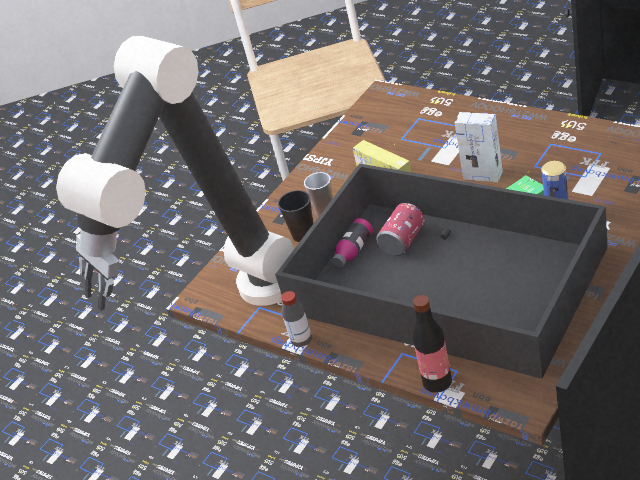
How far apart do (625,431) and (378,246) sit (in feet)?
2.250

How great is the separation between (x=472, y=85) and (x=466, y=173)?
176.7 cm

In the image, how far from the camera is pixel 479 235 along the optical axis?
2534 millimetres

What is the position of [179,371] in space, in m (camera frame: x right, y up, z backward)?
(-0.447, -0.418, -3.513)

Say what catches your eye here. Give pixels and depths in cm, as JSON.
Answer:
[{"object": "bottle", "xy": [295, 320], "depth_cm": 233.5}]

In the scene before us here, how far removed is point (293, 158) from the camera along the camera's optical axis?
13.958 ft

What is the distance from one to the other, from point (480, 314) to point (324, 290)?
335 mm

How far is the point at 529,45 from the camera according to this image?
177.50 inches

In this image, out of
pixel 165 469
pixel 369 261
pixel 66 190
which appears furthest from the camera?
pixel 165 469

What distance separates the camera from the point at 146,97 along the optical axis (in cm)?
202.0

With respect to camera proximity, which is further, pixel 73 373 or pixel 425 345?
pixel 73 373

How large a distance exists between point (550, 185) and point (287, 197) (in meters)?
0.616

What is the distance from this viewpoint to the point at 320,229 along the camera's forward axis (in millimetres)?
2513

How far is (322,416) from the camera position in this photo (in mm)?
3251

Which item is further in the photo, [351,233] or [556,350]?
[351,233]

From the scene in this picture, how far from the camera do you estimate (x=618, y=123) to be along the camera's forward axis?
2744 mm

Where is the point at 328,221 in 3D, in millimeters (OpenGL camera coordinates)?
(20, 42, -2538)

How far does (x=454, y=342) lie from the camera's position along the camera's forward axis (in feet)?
7.368
